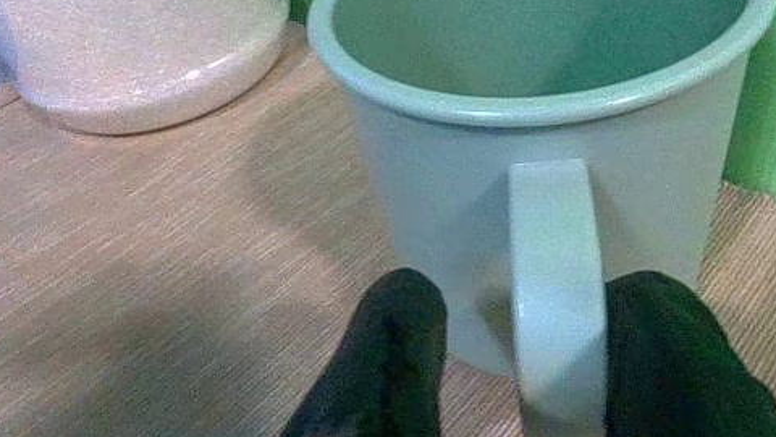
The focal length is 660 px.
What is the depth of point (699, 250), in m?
0.160
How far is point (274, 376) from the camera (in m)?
0.171
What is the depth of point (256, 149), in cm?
24.0
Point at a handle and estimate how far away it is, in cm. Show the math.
Location: (556, 298)
Opposite edges: (511, 308), (605, 305)
Apparent span = √((605 - 511)² + (308 - 305)²) = 94 px
True span ≈ 1.2 cm
Distance from the camera = focal length × true span / apparent span = 660 × 1.2 / 94 = 8.4 cm
